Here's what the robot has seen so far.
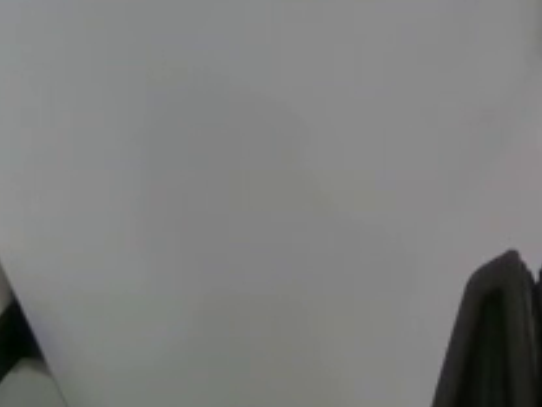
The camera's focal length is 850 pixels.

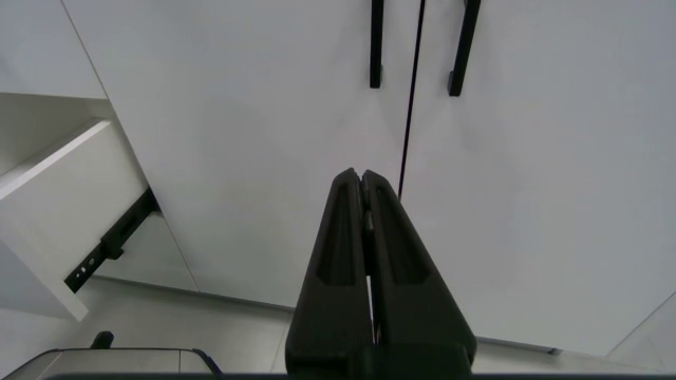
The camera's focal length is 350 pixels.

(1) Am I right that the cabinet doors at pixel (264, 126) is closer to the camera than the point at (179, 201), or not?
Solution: Yes.
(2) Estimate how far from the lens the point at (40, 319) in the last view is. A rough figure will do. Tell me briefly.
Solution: Around 782 mm.
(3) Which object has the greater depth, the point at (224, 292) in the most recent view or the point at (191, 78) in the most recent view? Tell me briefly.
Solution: I'd go with the point at (224, 292) in the most recent view.
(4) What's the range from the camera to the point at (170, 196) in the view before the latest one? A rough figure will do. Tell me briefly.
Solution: That's 491 mm.
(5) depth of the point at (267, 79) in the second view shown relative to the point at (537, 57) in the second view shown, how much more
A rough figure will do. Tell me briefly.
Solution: About 66 mm further away.
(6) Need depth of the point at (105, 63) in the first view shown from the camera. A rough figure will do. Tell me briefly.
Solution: It's 455 mm away.
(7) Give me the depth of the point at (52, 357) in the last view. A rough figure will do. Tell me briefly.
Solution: The depth is 507 mm.
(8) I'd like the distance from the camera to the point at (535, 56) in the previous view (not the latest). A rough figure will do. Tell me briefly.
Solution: I'd say 362 mm.
